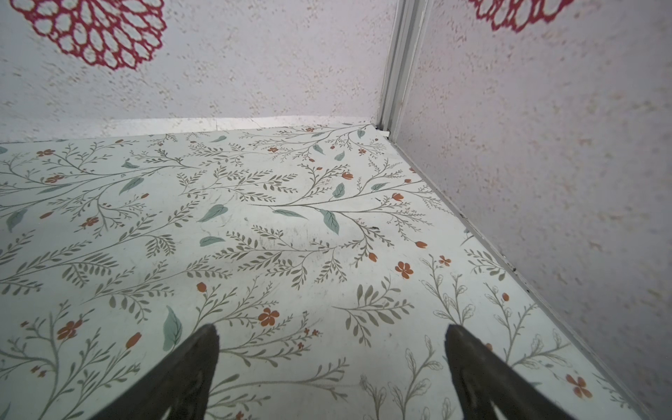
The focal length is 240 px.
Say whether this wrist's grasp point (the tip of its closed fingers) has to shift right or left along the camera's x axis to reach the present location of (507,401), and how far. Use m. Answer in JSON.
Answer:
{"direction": "right", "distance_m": 0.046}

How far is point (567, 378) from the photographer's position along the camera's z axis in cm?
16.8

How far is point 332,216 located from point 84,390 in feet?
0.72

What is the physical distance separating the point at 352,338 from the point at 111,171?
350 millimetres

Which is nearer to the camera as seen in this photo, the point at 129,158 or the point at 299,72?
the point at 129,158

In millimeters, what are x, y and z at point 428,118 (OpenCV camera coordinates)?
(169, -144, 416)

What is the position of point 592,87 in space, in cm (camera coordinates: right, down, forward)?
(23.2, -9.9, 20.9)

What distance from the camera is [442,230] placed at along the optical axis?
0.877 ft

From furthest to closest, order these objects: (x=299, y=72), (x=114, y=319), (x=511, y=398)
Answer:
1. (x=299, y=72)
2. (x=114, y=319)
3. (x=511, y=398)

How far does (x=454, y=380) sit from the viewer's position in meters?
0.09

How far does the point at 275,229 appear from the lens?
25.1cm

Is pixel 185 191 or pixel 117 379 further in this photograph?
pixel 185 191

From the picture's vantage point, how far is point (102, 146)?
1.120 feet

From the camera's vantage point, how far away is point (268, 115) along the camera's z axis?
458 mm

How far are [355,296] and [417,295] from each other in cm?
5.5

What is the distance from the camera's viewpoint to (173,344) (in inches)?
6.52

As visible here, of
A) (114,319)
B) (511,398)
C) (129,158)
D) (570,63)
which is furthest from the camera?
(129,158)

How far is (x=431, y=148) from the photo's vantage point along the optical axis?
416 millimetres

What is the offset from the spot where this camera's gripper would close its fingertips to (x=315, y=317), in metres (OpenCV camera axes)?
(-0.015, 0.032, 0.091)

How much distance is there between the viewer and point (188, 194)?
28.1cm

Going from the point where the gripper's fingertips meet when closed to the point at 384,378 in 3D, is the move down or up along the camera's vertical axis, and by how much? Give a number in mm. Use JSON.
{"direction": "down", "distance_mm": 59}

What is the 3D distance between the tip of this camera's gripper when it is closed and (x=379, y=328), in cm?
10.3

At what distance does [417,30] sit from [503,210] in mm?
317

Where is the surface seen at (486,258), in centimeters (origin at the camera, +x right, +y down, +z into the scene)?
(15.8, 5.1, 24.1)

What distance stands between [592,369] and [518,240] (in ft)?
0.45

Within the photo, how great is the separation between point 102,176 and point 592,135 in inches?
20.91

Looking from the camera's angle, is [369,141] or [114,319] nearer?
[114,319]
